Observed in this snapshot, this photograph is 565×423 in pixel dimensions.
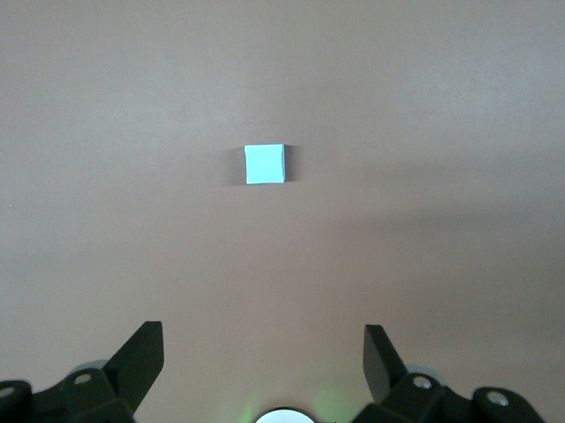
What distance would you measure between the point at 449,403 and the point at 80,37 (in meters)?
0.691

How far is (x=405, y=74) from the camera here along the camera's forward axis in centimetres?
55.5

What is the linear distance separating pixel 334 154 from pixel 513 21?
0.345 metres

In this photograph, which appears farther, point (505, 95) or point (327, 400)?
point (327, 400)

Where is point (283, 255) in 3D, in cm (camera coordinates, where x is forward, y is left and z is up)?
(62.5, 0.3, -7.3)

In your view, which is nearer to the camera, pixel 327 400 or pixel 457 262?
pixel 457 262

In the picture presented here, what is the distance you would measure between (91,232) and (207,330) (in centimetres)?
28.4

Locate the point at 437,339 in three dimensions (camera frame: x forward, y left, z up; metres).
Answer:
(0.651, -0.291, -0.239)

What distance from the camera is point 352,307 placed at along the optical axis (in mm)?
642

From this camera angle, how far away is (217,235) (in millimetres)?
621

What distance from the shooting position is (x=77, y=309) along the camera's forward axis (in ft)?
2.167

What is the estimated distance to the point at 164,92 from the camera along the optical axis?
57.1 centimetres

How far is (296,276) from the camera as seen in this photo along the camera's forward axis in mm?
633

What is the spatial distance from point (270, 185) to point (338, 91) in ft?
0.636

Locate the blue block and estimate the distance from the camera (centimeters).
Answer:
[266,164], 52.7 centimeters

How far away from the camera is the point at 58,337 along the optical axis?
674mm

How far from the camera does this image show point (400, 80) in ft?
1.827

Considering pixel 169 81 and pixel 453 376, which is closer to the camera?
pixel 169 81
